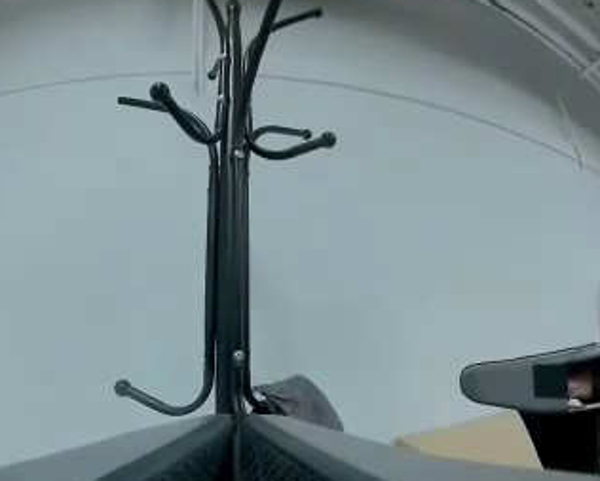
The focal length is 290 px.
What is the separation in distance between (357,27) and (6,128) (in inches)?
78.85

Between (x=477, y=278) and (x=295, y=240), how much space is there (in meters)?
0.850

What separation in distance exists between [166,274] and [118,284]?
16.3cm

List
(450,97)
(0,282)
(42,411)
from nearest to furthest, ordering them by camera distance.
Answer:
(42,411) < (0,282) < (450,97)

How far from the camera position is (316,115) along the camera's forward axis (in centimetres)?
127.4

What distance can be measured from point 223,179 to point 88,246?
768mm

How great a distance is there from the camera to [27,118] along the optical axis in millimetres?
901

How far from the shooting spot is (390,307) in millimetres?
1048

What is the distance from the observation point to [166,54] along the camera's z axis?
1189mm

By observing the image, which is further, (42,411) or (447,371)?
(447,371)

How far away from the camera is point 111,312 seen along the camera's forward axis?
755 mm

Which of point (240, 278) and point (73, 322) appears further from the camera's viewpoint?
point (73, 322)

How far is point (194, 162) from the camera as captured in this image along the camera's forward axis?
102.2 cm

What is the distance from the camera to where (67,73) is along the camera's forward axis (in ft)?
3.370

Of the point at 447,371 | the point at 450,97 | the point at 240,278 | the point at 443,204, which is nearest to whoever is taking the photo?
the point at 240,278

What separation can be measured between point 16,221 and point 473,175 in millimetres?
2081

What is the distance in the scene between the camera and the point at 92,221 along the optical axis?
0.840 m

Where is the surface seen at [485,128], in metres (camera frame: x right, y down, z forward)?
(1.134, -0.686, 1.636)

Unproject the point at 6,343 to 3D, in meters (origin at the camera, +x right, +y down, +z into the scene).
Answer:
(-0.972, 0.327, 0.609)

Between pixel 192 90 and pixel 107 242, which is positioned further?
pixel 192 90

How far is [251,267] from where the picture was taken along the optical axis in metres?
0.938

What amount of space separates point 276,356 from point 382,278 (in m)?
0.493

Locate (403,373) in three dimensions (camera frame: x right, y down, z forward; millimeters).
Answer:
(390, 468, 974)
